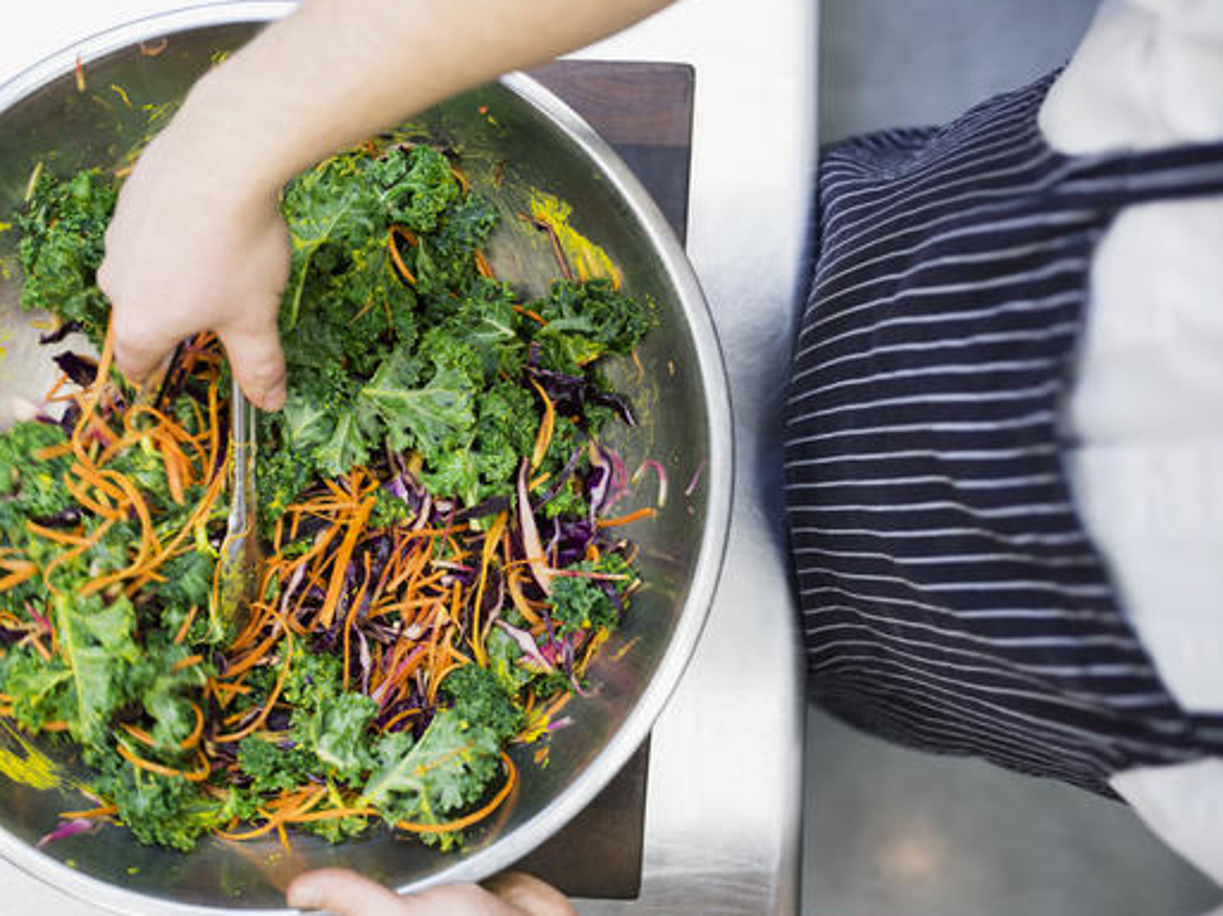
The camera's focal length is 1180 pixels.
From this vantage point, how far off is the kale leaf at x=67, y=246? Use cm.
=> about 58.6 cm
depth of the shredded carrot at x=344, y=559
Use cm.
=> about 62.3 cm
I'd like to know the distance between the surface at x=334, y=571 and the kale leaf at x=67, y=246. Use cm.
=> about 21.2 cm
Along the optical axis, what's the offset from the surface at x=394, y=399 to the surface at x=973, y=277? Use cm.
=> about -8.8 cm
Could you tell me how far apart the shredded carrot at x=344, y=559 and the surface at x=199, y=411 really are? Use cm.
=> about 10.8 cm
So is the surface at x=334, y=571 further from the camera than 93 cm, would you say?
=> nope
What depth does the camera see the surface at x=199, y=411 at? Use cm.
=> about 61.5 cm
